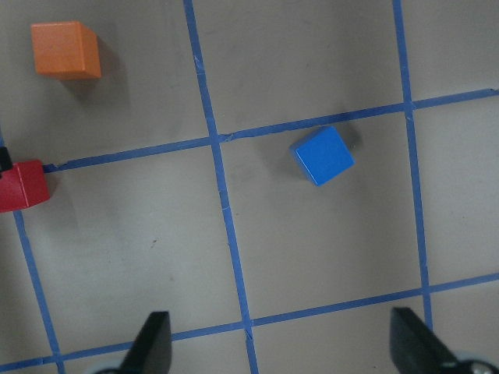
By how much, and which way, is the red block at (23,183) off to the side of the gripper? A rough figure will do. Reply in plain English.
The side offset from the fingertips to the red block at (23,183) works out to 10 inches to the left.
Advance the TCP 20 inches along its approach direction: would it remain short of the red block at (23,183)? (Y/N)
N
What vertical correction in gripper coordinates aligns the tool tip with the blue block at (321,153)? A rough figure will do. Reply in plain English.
For the arm to point straight at the blue block at (321,153), its up/down shift in the gripper's frame is 3 inches up.
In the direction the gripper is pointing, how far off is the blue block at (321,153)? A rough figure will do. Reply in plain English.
The approach-axis offset between the TCP and the blue block at (321,153) is 9 inches.
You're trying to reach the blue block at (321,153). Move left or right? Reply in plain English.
In this image, the blue block at (321,153) sits on the gripper's right.
